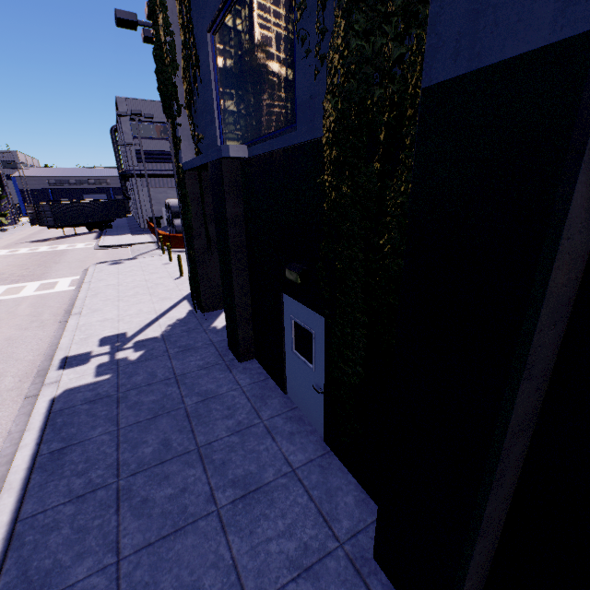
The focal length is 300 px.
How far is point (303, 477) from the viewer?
185 inches

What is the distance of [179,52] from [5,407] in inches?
407

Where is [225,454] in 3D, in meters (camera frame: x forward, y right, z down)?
(5.12, -1.21, 2.78)

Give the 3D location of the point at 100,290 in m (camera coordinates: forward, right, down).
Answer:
(13.98, -9.24, -0.20)

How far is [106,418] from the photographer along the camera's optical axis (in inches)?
236

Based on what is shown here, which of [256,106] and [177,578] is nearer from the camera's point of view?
[177,578]

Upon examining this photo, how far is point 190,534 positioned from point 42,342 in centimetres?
920

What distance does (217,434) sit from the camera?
219 inches

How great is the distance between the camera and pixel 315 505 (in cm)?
427

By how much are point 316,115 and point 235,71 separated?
11.5ft

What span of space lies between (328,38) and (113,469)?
692 cm

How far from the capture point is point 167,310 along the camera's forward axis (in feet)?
37.7

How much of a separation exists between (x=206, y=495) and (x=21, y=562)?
88.3 inches

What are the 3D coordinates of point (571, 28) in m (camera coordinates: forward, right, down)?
(1.33, 1.25, -1.21)

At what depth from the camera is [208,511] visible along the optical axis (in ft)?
13.9

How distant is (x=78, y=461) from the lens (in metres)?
5.06

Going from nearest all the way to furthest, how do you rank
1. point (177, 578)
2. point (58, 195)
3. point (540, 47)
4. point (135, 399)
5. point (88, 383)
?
1. point (540, 47)
2. point (177, 578)
3. point (135, 399)
4. point (88, 383)
5. point (58, 195)

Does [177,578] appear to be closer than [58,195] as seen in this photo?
Yes

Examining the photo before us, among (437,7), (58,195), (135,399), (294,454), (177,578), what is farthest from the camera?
(58,195)

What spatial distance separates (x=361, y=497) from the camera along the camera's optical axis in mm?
4367

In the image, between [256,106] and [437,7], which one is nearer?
[437,7]

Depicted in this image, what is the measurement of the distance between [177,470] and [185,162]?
803 cm

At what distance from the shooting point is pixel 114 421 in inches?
233
